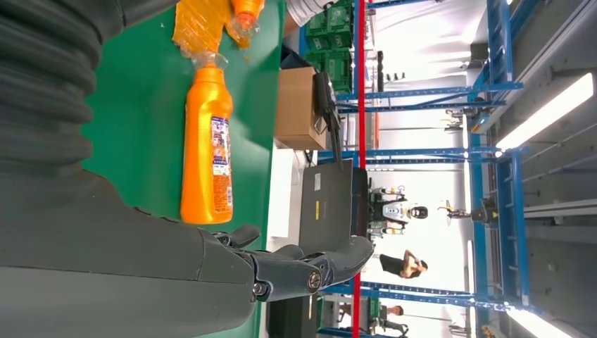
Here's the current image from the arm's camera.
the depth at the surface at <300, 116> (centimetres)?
87.6
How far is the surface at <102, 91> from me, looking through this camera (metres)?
0.370
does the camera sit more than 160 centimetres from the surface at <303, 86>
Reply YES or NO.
NO
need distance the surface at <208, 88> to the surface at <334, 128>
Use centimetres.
48.6
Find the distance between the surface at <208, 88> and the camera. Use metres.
0.492
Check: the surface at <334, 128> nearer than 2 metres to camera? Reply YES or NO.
YES
